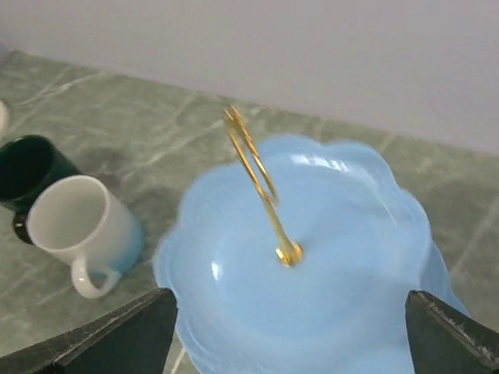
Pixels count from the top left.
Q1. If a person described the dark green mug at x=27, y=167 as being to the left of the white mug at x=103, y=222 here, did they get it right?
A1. yes

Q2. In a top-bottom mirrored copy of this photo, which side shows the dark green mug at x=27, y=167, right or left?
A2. left

